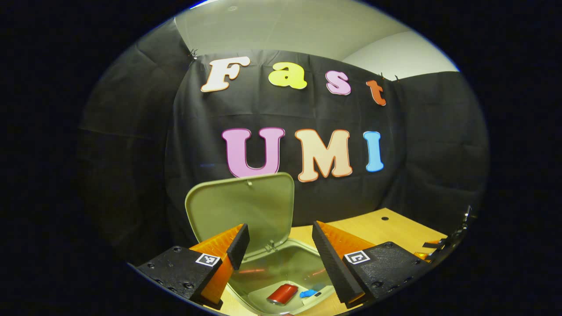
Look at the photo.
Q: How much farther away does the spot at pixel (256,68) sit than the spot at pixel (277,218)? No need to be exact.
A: Approximately 16 inches
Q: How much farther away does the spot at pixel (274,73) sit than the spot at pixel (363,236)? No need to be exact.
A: Approximately 5 inches
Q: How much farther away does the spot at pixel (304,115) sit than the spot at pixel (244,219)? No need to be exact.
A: Approximately 19 inches
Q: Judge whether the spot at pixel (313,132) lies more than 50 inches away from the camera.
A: No
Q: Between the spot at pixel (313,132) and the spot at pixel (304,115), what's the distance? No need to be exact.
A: Approximately 5 inches
